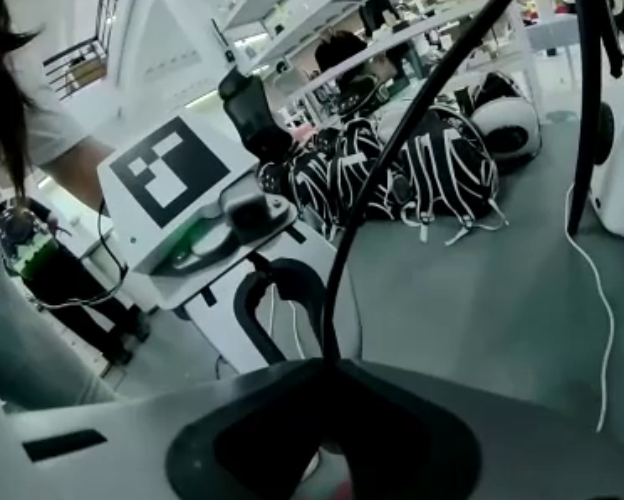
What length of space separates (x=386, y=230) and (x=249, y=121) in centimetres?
140.2

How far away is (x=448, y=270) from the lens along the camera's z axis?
76.9 cm

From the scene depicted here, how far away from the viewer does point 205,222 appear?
14.8 cm

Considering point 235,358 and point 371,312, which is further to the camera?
point 371,312

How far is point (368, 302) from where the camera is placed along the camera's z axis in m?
0.882

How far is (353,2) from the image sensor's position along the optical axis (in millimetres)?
1379

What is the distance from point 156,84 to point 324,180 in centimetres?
441.5

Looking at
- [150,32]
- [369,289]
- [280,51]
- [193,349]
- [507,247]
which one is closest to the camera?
[507,247]

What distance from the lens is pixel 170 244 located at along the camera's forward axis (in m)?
0.135

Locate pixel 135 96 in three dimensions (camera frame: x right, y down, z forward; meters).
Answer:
(-3.056, -2.561, 3.449)

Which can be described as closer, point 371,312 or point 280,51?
point 371,312

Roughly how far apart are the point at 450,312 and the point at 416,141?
1.934 feet

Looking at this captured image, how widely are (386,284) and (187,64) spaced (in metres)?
4.970

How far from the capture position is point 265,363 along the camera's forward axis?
135mm

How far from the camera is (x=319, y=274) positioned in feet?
0.520

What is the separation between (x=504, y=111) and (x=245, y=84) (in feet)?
5.831

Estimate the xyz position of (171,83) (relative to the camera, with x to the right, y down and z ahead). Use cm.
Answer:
(-250.4, -288.7, 366.9)

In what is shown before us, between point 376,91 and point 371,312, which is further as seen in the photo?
point 376,91

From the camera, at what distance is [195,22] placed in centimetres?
166.2

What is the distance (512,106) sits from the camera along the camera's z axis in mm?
684

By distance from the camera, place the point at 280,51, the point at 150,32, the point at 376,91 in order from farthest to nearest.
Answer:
the point at 150,32
the point at 280,51
the point at 376,91

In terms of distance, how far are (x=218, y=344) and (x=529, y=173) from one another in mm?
1253

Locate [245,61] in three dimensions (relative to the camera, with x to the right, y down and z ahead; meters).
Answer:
(-0.556, -1.510, 1.728)
